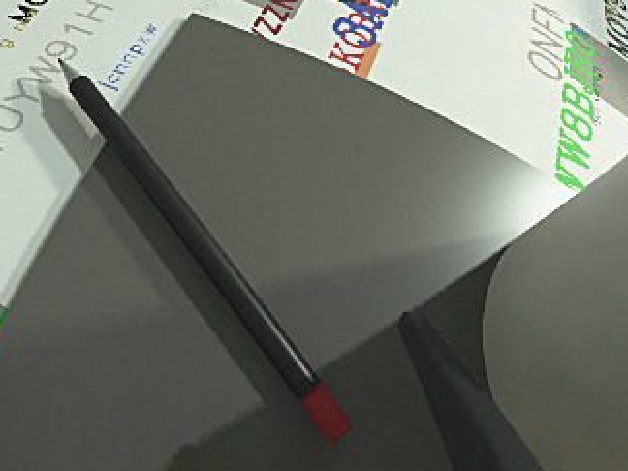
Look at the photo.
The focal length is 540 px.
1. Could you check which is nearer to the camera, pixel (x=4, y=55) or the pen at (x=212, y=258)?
the pen at (x=212, y=258)
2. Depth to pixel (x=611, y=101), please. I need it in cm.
around 22.2 cm
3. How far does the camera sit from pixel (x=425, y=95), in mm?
around 189 mm
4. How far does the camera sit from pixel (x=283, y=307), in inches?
around 5.6 in
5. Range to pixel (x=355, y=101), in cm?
around 17.6 cm
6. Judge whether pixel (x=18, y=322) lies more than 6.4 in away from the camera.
nope
